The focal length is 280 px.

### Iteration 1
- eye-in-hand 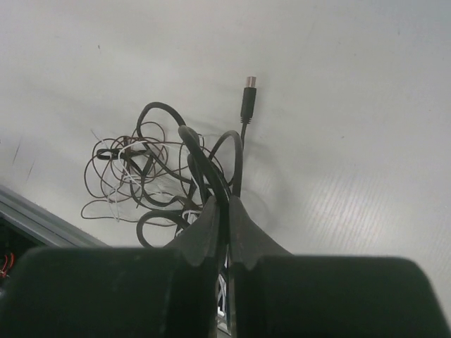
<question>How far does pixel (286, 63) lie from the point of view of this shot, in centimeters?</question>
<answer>It's about 34.8 cm away.</answer>
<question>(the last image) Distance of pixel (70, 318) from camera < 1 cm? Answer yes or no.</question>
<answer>no</answer>
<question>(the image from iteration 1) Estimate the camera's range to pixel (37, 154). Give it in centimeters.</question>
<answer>44.0 cm or so.</answer>

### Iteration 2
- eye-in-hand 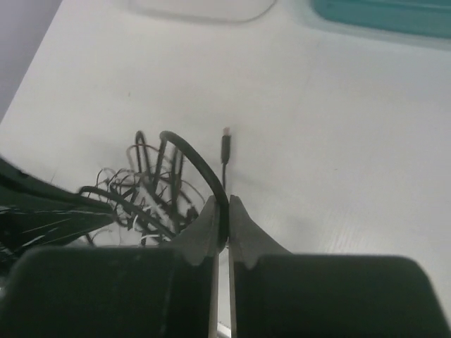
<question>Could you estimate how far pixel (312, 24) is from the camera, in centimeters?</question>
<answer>43.5 cm or so.</answer>

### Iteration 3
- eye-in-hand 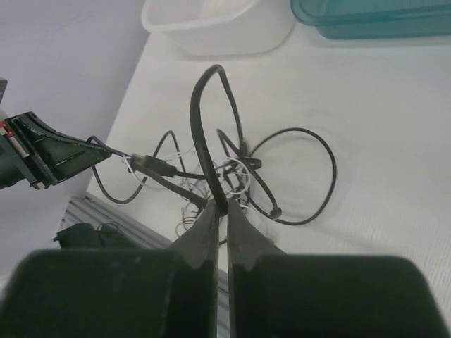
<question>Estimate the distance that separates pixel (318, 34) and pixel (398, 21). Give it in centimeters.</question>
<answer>16.1 cm or so.</answer>
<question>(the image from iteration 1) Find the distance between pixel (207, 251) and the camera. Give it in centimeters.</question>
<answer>I'd say 7.6 cm.</answer>

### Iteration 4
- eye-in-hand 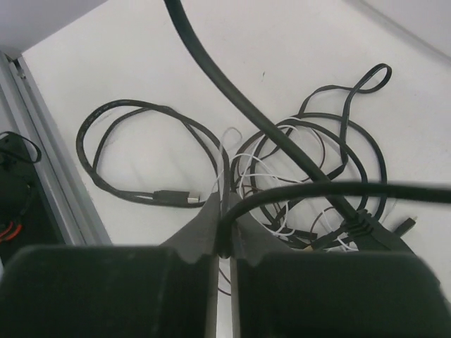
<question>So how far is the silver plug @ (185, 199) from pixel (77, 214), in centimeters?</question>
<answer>Just about 13.6 cm.</answer>
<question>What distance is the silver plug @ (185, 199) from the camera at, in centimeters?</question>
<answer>Close to 31.1 cm.</answer>
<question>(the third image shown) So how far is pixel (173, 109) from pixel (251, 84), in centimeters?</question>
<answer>Close to 22.0 cm.</answer>
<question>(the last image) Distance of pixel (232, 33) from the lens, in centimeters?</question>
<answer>39.2 cm, roughly.</answer>
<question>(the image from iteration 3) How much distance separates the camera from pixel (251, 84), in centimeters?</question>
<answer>Its depth is about 59.3 cm.</answer>
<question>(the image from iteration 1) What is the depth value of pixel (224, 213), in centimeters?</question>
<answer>It's about 11.8 cm away.</answer>
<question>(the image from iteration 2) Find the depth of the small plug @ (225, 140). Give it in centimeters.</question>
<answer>It's 43.0 cm away.</answer>
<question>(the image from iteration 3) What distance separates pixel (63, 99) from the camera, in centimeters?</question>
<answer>About 76.5 cm.</answer>
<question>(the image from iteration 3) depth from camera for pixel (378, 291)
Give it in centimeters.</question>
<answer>3.0 cm.</answer>
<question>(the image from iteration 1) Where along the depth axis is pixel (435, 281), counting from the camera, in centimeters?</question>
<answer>It's roughly 29.8 cm from the lens.</answer>
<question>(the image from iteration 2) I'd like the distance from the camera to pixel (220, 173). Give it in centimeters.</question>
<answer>I'd estimate 42.3 cm.</answer>
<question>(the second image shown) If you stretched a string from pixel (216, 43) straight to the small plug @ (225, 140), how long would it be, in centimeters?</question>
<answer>About 18.4 cm.</answer>
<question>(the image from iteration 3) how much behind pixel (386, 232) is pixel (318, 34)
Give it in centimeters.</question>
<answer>14.4 cm farther.</answer>
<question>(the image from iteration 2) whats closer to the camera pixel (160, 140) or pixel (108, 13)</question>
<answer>pixel (160, 140)</answer>
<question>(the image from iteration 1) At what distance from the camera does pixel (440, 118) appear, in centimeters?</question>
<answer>Depth: 30.4 cm.</answer>
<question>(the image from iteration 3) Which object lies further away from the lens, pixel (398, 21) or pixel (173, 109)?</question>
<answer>Pixel (173, 109) is more distant.</answer>
